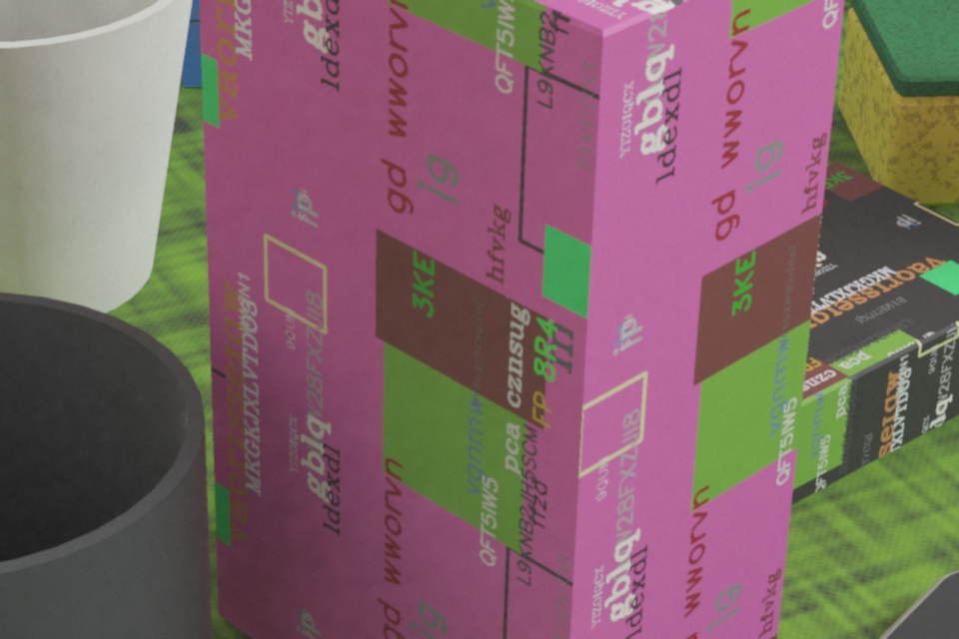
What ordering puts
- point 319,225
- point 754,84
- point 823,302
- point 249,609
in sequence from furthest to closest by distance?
point 823,302 → point 249,609 → point 319,225 → point 754,84

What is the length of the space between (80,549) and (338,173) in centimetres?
8.5

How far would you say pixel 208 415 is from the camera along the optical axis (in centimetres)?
63.3

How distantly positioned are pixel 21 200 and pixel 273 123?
0.528 feet

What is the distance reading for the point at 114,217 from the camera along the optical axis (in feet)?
2.143

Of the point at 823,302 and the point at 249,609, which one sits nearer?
the point at 249,609

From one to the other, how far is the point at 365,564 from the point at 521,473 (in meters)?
0.057

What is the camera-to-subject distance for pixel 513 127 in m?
0.445

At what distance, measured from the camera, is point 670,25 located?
0.434 metres

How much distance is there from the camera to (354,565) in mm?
525

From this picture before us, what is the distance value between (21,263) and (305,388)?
0.513 feet

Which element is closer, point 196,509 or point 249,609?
point 196,509

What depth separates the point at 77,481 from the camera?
0.529m

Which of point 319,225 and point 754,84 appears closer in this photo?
point 754,84

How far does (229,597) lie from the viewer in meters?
0.562

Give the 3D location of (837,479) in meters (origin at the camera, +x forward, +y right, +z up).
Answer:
(0.615, 0.081, -0.036)

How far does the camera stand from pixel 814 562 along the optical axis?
590 millimetres

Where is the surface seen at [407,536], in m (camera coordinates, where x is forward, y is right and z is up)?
(0.509, -0.014, -0.041)

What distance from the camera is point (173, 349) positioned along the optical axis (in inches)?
25.87

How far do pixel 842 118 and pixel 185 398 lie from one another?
334mm

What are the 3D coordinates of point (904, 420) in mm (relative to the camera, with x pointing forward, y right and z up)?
(624, 98, -23)

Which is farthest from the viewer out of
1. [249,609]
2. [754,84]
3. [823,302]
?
[823,302]

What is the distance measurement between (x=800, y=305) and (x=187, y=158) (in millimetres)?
283
